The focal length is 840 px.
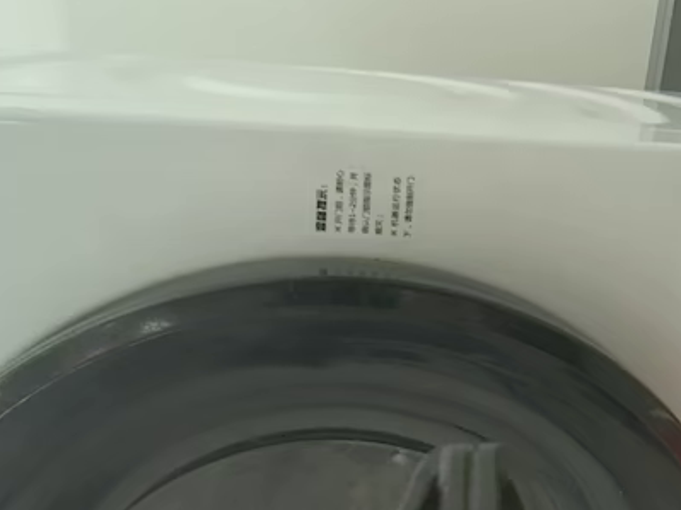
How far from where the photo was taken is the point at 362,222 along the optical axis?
16.94 inches

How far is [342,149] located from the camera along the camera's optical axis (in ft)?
1.40

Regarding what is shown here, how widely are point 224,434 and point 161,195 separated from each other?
120mm

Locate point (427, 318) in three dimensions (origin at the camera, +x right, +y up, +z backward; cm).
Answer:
(4.1, -2.9, -40.9)

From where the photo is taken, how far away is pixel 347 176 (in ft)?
1.41

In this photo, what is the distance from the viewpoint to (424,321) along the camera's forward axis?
410 millimetres

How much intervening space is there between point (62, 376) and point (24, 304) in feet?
0.14

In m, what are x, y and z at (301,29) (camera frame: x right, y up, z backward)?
(-0.037, 0.242, -1.037)

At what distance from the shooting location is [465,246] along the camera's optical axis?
0.43 meters

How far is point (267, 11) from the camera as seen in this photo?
1.03 metres

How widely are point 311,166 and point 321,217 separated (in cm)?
2.4

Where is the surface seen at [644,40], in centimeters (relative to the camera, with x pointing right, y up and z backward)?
(35.6, 25.4, -102.3)

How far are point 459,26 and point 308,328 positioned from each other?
697 mm

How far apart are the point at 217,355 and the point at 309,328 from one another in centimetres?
4.6

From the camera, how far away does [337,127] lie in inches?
16.82

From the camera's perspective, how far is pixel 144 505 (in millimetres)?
459

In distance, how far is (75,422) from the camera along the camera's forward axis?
42.5 centimetres

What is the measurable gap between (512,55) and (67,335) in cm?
74.2
